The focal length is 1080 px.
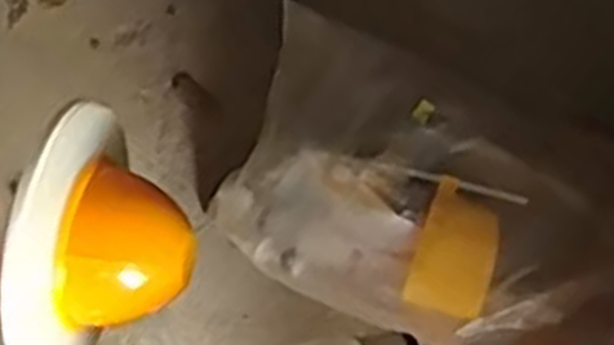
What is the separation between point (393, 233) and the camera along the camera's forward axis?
0.93m

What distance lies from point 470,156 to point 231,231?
222 mm

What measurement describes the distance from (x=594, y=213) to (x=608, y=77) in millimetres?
159

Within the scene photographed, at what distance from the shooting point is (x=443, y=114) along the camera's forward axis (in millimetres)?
954

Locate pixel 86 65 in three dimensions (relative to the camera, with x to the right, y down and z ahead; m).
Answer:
(-0.209, -0.101, 1.033)

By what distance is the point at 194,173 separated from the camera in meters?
1.01

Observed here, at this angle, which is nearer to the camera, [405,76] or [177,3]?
[405,76]

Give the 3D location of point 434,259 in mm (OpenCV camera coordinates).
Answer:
(109, 74, 924)

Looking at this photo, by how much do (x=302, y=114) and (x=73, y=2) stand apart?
26.0 centimetres

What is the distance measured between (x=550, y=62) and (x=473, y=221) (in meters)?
0.21

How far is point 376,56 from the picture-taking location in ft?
3.08

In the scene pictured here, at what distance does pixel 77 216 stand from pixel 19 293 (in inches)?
0.90

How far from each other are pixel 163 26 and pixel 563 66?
1.270ft

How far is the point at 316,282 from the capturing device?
0.96m

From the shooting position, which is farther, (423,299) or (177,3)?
(177,3)

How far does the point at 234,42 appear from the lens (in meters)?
1.04

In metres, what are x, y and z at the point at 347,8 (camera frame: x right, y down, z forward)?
(0.039, -0.160, 1.063)

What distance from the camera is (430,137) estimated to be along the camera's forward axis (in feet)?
3.08

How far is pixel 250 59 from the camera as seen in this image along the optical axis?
103.5 centimetres

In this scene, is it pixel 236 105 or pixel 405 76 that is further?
pixel 236 105

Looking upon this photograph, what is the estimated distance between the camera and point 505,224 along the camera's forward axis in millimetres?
933
